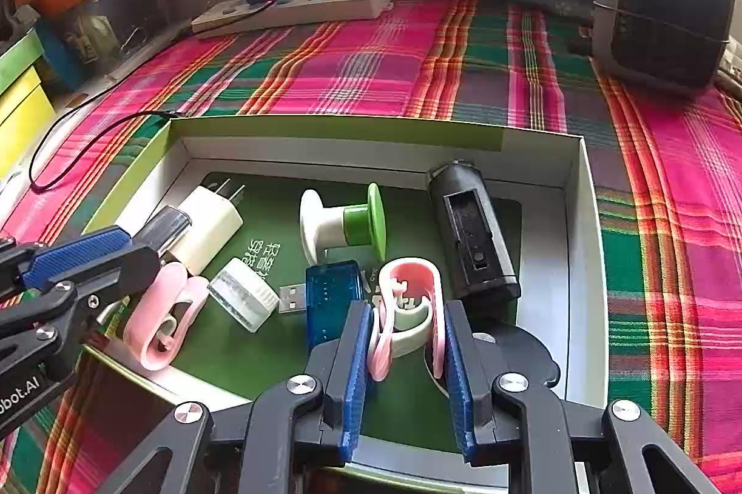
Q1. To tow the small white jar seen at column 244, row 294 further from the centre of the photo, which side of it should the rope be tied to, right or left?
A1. left

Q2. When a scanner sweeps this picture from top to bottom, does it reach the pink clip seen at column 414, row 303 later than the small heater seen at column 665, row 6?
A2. yes

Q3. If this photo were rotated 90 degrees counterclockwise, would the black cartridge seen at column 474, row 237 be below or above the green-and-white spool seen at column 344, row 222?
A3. above

